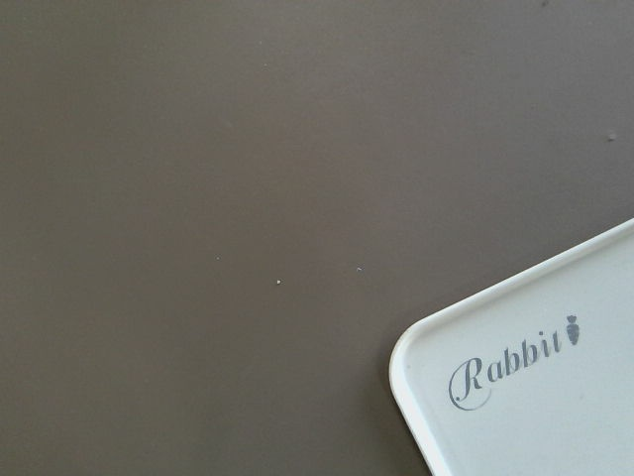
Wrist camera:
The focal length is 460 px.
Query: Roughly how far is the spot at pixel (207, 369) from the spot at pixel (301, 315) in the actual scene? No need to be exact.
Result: 0.07m
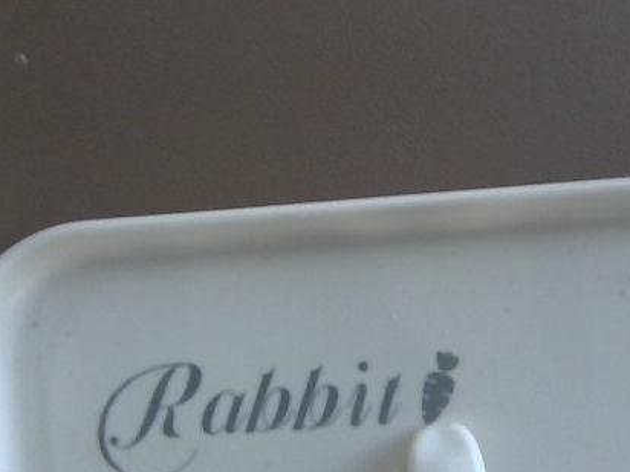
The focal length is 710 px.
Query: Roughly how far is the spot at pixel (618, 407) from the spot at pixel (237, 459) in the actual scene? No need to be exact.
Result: 0.09m
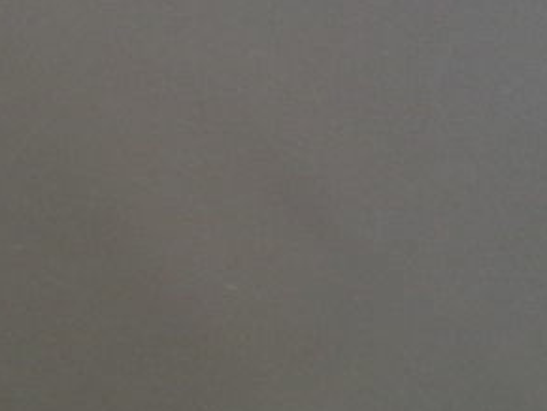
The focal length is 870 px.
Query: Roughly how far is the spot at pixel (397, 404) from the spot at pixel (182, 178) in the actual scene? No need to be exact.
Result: 0.08m
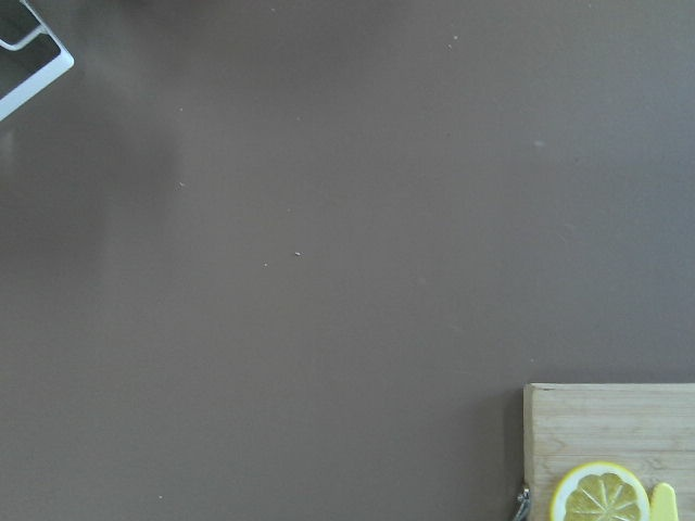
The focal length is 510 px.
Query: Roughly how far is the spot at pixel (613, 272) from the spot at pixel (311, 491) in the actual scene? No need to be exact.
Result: 0.24m
